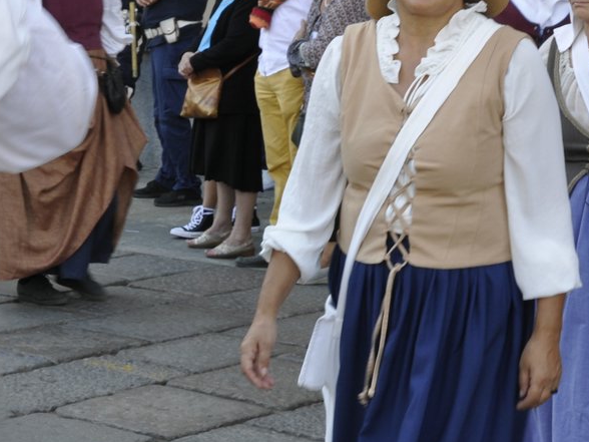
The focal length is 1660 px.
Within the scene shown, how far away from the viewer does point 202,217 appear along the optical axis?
9329 millimetres

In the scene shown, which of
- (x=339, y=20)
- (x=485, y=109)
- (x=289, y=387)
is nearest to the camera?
(x=485, y=109)

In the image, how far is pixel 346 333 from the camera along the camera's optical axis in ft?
11.2

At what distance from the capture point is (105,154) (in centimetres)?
752

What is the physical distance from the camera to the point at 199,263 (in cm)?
861

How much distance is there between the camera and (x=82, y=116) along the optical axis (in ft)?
7.11

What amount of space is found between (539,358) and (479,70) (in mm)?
579

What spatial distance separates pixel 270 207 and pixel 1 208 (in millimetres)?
2891

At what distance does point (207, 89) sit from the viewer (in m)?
8.84

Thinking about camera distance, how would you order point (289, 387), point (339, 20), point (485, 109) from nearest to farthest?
1. point (485, 109)
2. point (289, 387)
3. point (339, 20)

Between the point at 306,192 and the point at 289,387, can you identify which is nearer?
the point at 306,192

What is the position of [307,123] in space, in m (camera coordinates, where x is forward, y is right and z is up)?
(3.51, 0.03, 0.20)

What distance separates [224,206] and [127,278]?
1073 mm

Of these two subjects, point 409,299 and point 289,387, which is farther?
point 289,387

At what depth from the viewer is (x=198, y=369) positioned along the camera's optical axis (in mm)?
6292

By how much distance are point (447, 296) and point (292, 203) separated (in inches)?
15.5

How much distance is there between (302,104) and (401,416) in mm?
5025

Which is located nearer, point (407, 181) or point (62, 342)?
point (407, 181)

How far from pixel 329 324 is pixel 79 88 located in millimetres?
1451

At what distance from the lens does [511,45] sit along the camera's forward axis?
3353 millimetres

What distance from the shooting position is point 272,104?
8.36 meters

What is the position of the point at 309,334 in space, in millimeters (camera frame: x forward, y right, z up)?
(7123, 59, -480)

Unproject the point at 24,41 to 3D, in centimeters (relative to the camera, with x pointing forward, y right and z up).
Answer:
(204, -33, 22)
